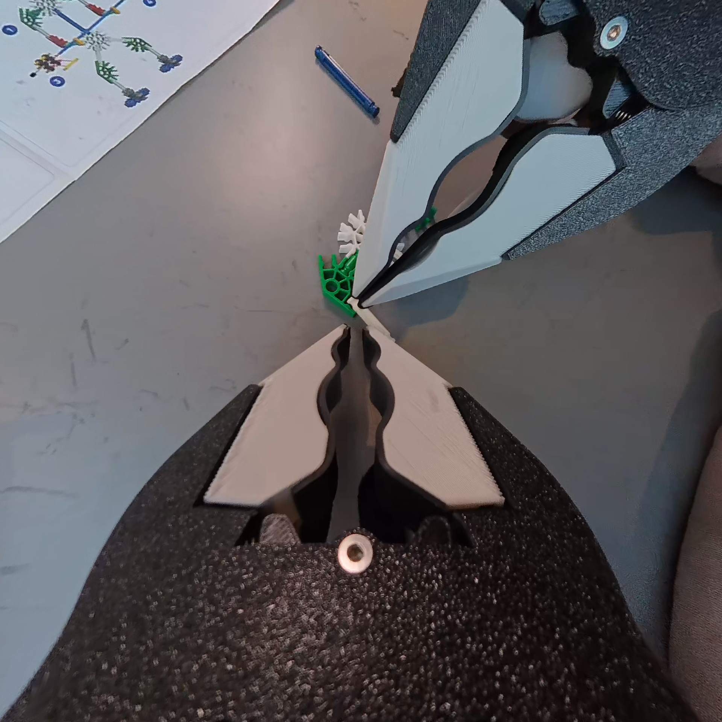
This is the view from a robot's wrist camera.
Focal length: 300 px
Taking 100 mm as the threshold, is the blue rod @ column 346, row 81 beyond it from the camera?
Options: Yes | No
Yes
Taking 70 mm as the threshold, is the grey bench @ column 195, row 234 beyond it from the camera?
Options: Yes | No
Yes
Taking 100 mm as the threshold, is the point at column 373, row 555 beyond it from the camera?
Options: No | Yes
No
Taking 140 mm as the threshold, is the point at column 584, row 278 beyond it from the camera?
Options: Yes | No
Yes
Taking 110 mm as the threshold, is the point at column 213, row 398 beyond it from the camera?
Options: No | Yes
Yes
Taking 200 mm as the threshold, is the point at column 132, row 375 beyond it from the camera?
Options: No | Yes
No
